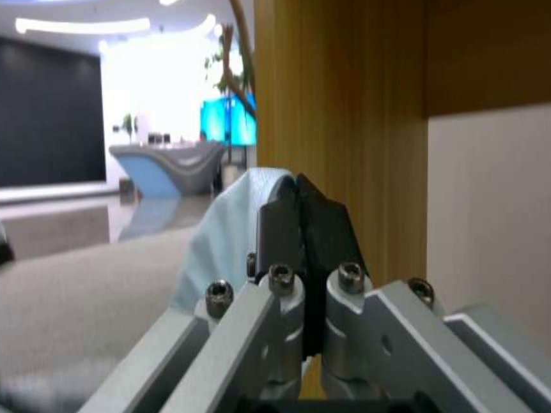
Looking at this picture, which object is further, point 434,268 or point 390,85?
point 434,268

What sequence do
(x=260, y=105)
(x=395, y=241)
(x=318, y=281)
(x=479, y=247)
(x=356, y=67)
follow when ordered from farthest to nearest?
(x=479, y=247) → (x=395, y=241) → (x=356, y=67) → (x=260, y=105) → (x=318, y=281)

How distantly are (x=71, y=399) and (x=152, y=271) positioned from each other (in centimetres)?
194.5

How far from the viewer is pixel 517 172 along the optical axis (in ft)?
2.25

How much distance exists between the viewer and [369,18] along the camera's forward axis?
0.36 meters

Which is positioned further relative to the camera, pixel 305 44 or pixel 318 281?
pixel 305 44

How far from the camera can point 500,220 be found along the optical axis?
2.355ft

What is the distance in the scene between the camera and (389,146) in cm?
41.7

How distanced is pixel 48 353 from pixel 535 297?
61.79 inches

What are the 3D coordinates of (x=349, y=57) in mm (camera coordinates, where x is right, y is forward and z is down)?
(81, 339, -123)

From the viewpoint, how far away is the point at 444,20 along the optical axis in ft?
1.56

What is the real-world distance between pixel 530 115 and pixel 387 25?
0.47 meters

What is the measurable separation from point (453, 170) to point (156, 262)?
1.92 m

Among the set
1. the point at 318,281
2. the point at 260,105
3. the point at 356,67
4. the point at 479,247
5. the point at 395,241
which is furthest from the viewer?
the point at 479,247

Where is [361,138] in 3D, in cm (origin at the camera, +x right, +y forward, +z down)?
(10.0, 36.4, -6.0)

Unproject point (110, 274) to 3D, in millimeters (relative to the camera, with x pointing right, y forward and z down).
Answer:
(-1039, 1932, 319)

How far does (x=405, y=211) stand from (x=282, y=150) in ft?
0.91

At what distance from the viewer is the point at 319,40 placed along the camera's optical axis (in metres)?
0.30

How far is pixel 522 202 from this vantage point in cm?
68.6

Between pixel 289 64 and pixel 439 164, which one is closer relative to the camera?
pixel 289 64

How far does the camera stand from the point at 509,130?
68.6 centimetres

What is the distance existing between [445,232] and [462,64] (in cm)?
41.8

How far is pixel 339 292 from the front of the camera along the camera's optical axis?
0.09m
